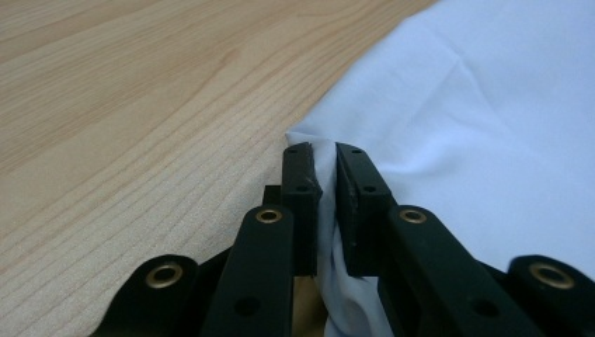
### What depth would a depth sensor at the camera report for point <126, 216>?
102 mm.

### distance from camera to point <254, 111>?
130 mm.

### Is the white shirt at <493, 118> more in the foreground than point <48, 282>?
No.

